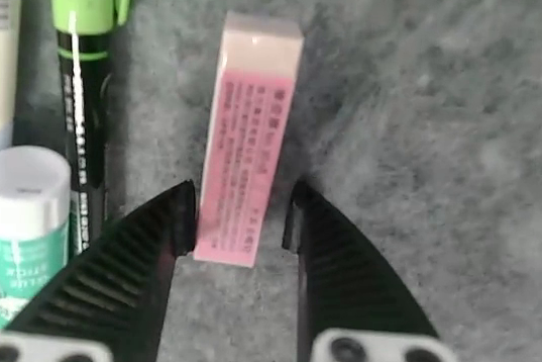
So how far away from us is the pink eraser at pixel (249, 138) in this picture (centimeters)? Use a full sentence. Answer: From where the picture was taken, the pink eraser at pixel (249, 138) is about 9.7 cm away.
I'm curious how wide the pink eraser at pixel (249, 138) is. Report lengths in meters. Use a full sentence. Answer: The true width of the pink eraser at pixel (249, 138) is 0.016 m.
